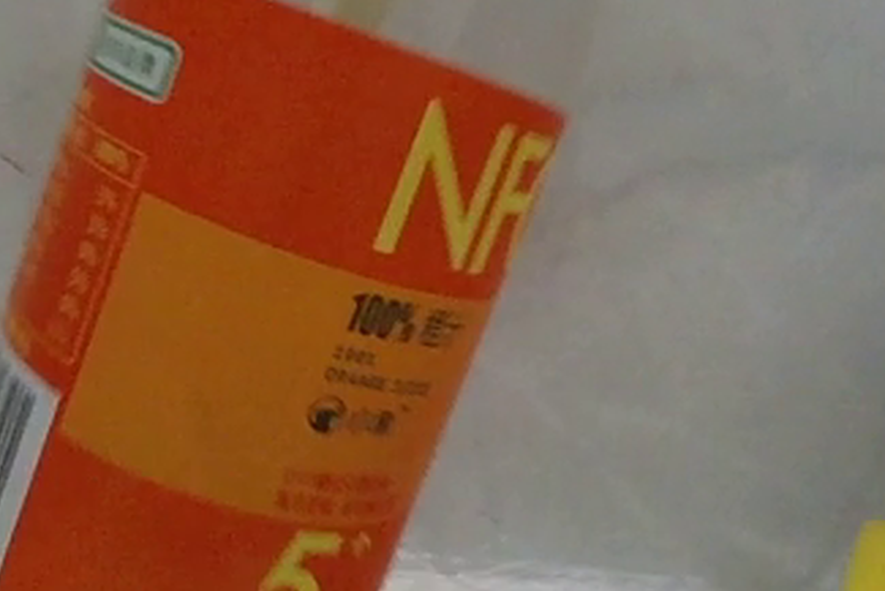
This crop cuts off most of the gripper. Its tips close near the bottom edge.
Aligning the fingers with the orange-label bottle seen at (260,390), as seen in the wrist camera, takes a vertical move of 4 millimetres up.
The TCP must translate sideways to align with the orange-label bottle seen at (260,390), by 5 millimetres to the left.
